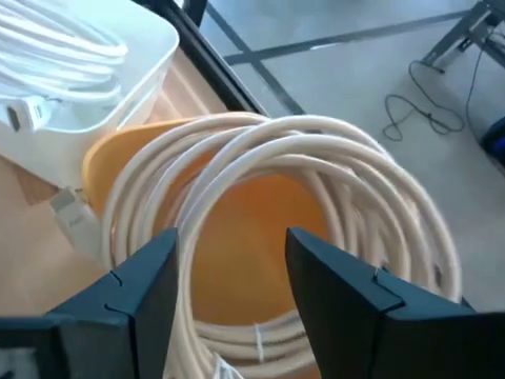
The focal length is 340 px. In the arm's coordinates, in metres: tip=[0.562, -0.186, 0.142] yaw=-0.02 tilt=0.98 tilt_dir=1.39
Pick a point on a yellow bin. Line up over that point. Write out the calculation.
Yellow bin: pixel (241, 290)
Spot straight below the gripper: (172, 338)
Offset right in the picture ≈ 0.049 m
Offset up in the picture ≈ 0.036 m
Picture right, in the arm's axes = (cos(yaw), sin(yaw)) = (cos(-0.02), sin(-0.02)) = (1.000, -0.020)
Picture up, in the arm's axes = (-sin(yaw), cos(yaw)) = (0.020, 1.000)
Move = offset right · picture right + offset up · picture up = 0.049 · (1.000, -0.020) + 0.036 · (0.020, 1.000) = (0.050, 0.035) m
Target = tip + move = (0.562, -0.186) + (0.050, 0.035) = (0.612, -0.151) m
Length of the move = √(0.050² + 0.035²) = 0.061 m
Lined up to begin with (within 0.02 m)? 0.061 ≥ 0.02, so no
